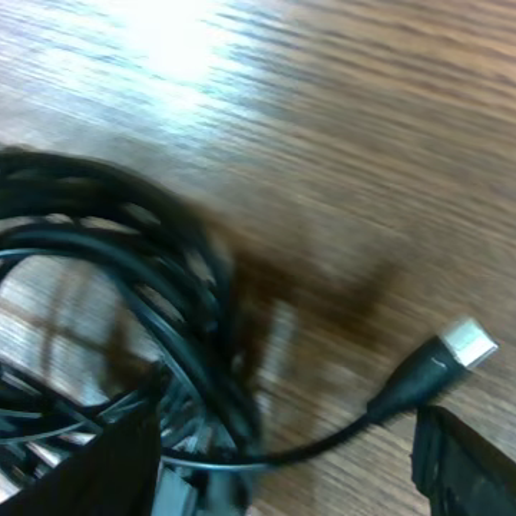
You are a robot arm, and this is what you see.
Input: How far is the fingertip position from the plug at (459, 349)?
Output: Around 4 cm, I'd say.
